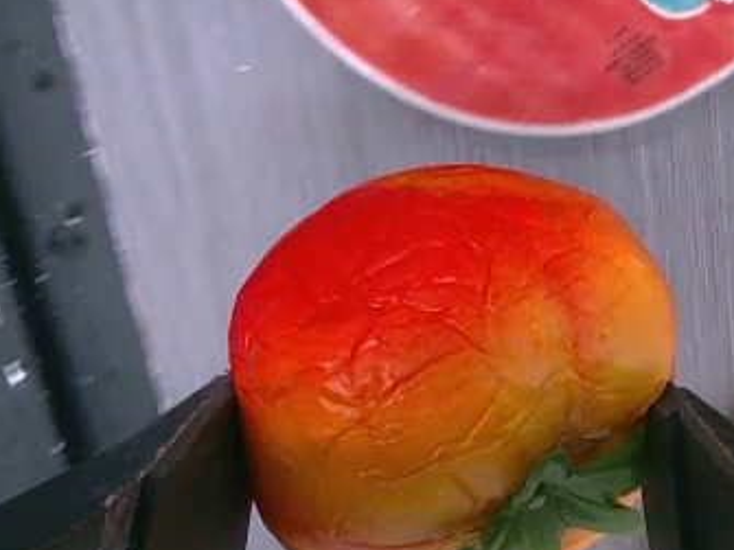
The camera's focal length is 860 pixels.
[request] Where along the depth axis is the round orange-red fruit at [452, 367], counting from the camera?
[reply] ~11.4 centimetres
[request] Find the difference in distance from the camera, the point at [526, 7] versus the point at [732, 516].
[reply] ~19.7 centimetres
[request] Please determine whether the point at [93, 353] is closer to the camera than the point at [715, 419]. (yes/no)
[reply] no
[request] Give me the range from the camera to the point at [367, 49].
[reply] ~28.6 centimetres
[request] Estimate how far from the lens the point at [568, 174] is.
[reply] ~31.9 centimetres
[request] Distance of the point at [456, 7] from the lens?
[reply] ~29.1 centimetres
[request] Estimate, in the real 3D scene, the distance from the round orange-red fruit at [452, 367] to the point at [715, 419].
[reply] ~4.1 centimetres
